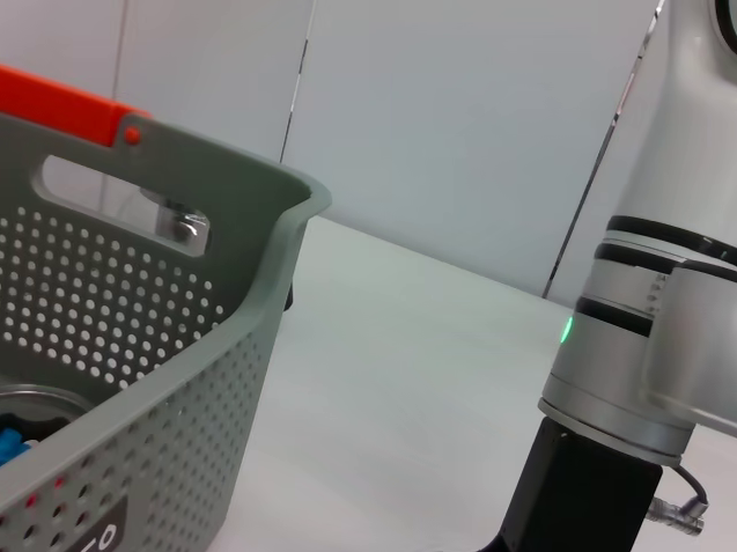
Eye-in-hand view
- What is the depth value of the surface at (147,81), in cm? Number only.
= 60.8
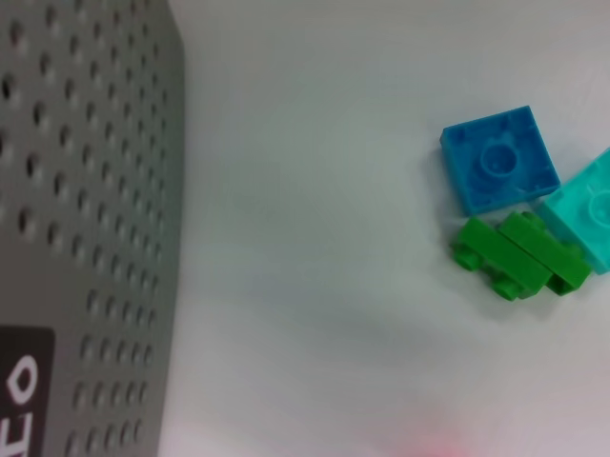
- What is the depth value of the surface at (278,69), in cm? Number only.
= 22.8
